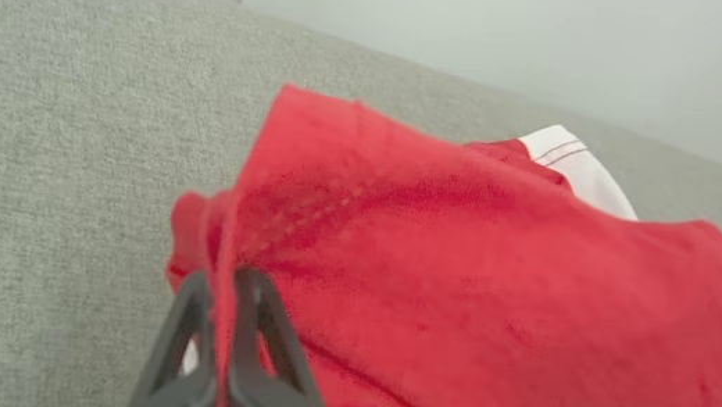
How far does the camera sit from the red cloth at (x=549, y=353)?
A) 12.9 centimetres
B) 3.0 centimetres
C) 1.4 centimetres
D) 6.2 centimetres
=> A
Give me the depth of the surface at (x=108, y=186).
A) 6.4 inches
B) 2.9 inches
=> A
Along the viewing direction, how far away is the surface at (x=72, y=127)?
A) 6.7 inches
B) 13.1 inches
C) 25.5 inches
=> A
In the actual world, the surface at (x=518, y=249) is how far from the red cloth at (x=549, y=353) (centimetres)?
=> 1.9 centimetres
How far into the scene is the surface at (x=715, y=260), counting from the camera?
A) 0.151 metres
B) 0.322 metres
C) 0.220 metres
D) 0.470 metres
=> A
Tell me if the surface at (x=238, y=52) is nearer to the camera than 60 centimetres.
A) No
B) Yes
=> B
